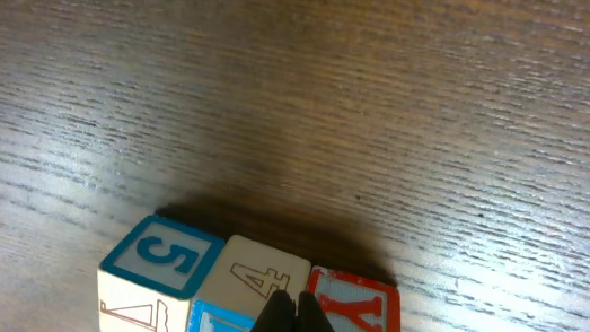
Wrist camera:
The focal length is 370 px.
dist the spot at (333, 38) to the spot at (558, 270) (centimeters)? Digits only.
=> 9.3
How far away from the viewer does the spot at (172, 178) sit (centimeters)? Digits only.
=> 12.2
Which sits in front relative to the camera, the spot at (296, 201) or the spot at (95, 265)?
=> spot at (296, 201)
Find the distance between the spot at (432, 258) and the spot at (172, 178). Give it in centimeters. Digits only.
=> 8.8
